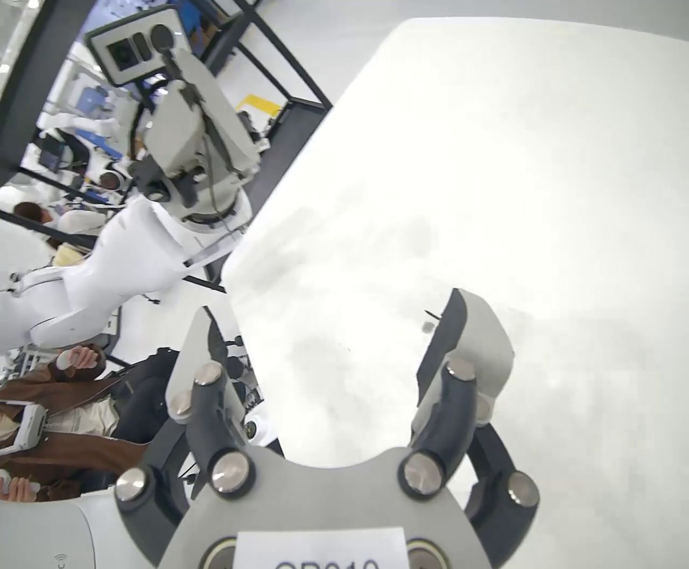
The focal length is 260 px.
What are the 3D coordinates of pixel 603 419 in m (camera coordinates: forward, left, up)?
(0.165, -0.184, -0.094)

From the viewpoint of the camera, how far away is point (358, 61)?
1.490m

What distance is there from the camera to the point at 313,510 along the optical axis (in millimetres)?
53

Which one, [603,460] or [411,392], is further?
[411,392]

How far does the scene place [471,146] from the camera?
28.5 cm

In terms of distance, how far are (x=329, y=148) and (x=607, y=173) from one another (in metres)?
0.376

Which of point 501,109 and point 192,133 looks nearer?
point 192,133

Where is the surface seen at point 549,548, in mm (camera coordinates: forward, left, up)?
(160, -148, -185)

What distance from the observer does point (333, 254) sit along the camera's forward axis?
1.207 feet

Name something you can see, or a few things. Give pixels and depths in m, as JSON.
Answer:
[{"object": "white table", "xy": [539, 162], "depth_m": 0.236}]

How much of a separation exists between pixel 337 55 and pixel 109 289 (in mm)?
2078

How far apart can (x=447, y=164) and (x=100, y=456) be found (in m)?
1.263

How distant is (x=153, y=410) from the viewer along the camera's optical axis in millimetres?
812

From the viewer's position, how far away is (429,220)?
291mm

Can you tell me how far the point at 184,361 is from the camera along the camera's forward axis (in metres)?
0.086

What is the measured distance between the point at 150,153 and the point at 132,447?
3.669 feet

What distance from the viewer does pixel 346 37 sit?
1675 millimetres

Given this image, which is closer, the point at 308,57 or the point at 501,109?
the point at 501,109
